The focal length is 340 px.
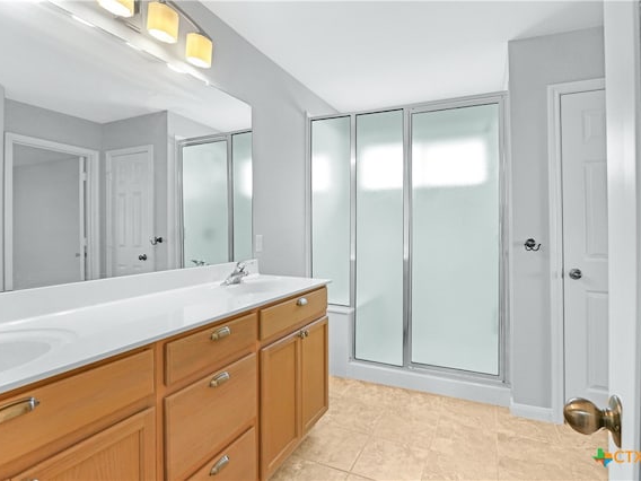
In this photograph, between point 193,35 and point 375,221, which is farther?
point 375,221

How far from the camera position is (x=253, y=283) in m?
2.05

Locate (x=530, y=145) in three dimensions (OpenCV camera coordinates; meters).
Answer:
(1.38, -0.62, 2.21)

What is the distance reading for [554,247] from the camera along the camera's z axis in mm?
2148

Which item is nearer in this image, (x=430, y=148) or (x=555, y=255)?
(x=555, y=255)

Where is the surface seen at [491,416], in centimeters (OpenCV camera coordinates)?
(115, 117, 227)

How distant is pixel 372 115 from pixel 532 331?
2031 mm

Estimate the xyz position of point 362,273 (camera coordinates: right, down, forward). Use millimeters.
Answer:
(371, 290, 2978)

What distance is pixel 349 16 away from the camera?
199cm

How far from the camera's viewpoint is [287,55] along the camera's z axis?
2.44 m

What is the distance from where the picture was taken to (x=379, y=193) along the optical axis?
2899 mm

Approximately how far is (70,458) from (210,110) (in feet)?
5.75

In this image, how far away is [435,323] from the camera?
2.73 m

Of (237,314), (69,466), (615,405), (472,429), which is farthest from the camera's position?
(472,429)

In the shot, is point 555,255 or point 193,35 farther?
point 555,255

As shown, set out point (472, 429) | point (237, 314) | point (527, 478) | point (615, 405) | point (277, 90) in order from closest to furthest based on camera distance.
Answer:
point (615, 405)
point (237, 314)
point (527, 478)
point (472, 429)
point (277, 90)

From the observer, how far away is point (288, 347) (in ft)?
5.51

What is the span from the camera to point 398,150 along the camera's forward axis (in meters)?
2.82

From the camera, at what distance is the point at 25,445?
2.42 ft

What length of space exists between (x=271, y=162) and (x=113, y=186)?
117 centimetres

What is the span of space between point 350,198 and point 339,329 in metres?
1.14

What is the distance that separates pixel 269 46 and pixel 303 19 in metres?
0.38

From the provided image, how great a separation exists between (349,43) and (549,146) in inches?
57.2
